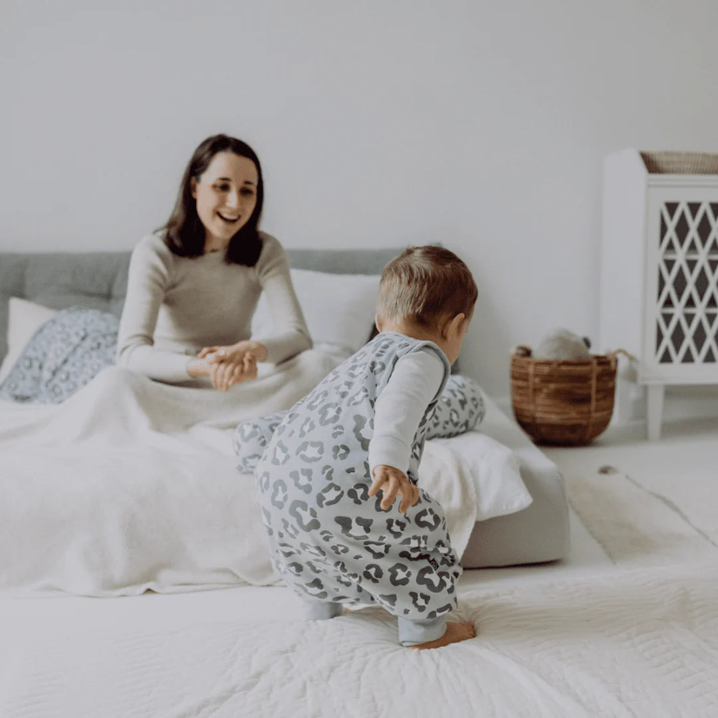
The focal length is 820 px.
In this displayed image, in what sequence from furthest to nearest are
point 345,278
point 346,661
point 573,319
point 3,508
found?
point 573,319 → point 345,278 → point 3,508 → point 346,661

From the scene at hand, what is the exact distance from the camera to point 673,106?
3.08 m

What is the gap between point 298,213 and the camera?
3016 millimetres

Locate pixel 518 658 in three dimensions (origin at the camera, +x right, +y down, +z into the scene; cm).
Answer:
(21, 40, 110)

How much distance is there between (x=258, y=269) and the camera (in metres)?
2.09

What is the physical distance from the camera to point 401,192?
3.03 meters

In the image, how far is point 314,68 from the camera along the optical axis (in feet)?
9.64

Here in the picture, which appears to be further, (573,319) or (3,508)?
(573,319)

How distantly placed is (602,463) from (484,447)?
100 centimetres

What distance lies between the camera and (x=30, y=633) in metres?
1.36

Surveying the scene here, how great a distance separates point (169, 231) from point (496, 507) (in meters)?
1.04

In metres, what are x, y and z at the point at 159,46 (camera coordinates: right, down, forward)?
(-0.71, -1.11, 2.89)

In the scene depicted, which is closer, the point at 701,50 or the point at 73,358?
the point at 73,358

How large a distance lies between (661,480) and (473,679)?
1520mm

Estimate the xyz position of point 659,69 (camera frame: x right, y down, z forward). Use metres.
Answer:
(1.12, -1.08, 3.05)

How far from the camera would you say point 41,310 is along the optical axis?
2.62 m

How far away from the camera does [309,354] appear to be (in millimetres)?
1990

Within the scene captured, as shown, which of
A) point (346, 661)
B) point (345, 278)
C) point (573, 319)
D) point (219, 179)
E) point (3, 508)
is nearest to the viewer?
point (346, 661)

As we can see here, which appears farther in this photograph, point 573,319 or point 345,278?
point 573,319

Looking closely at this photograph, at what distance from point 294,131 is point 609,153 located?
118cm

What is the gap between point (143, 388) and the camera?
1.83 metres

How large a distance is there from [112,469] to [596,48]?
94.1 inches

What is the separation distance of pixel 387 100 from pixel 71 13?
1.15 metres
